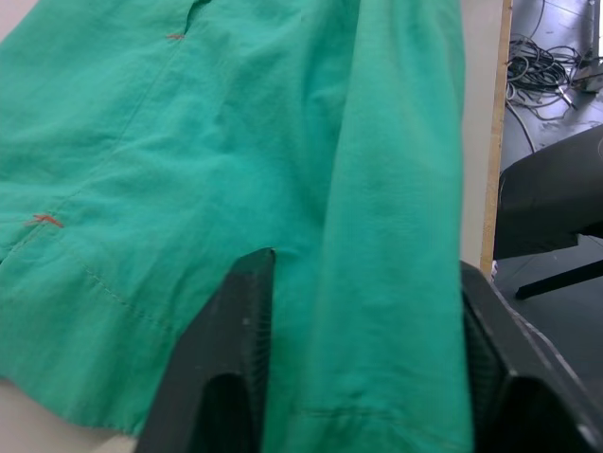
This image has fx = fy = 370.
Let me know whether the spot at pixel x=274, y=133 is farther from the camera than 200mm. no
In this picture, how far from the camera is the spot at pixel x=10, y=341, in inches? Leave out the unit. 3.5
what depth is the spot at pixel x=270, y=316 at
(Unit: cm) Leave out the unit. 7.3
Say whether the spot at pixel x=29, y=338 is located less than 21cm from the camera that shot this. yes
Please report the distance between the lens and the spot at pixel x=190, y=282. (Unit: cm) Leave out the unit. 9.4
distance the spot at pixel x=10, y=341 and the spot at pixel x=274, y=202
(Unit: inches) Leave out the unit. 2.9
